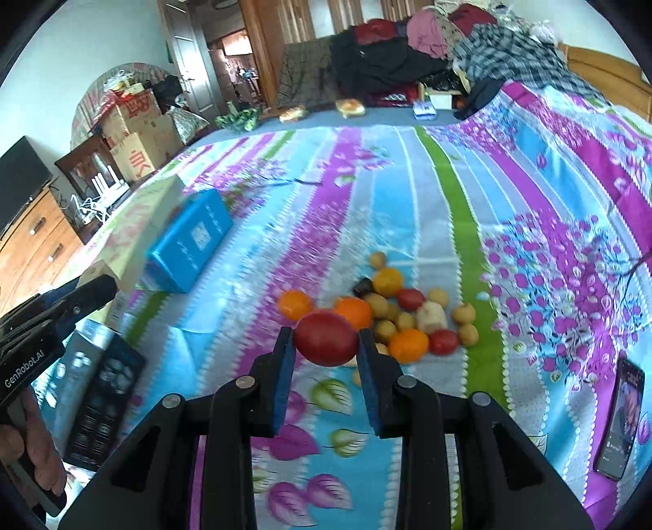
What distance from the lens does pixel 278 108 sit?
1.57 metres

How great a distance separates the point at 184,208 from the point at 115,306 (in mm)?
194

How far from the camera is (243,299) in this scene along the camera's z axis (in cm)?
30.9

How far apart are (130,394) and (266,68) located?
215.4 cm

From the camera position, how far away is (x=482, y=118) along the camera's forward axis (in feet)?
1.97

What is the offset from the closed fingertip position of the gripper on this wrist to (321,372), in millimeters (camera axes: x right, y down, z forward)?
(-5, 66, 110)

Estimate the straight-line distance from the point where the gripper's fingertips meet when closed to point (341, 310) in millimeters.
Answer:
103

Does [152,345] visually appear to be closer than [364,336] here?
No

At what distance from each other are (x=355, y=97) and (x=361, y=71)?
183mm

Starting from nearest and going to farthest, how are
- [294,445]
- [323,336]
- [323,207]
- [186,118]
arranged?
[323,336] < [294,445] < [323,207] < [186,118]

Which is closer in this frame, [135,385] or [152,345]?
[135,385]

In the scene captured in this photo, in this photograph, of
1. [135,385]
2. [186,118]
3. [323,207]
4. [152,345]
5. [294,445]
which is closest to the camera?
[294,445]

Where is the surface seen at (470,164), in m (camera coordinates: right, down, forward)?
(0.341, -0.251, 0.478)

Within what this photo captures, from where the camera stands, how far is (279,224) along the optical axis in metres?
0.41

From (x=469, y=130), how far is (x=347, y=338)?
0.86 metres

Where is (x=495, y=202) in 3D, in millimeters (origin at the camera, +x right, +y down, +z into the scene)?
(314, -128, 371)

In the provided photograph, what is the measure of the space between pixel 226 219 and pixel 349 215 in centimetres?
22.1

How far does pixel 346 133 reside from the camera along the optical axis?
70.4 cm

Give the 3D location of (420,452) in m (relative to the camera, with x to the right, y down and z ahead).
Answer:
(0.024, 0.045, 0.047)

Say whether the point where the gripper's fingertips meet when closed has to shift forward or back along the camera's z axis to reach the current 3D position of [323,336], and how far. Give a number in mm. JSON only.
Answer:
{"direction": "back", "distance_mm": 22}

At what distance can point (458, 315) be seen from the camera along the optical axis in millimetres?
237

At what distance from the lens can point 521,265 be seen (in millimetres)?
274

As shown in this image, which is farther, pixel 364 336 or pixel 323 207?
pixel 323 207

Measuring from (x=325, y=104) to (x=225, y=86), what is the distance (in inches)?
57.31

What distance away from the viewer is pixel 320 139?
27.28 inches

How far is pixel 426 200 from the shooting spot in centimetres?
40.2

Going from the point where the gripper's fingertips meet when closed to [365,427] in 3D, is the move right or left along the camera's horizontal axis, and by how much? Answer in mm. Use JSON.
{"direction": "right", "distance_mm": 34}
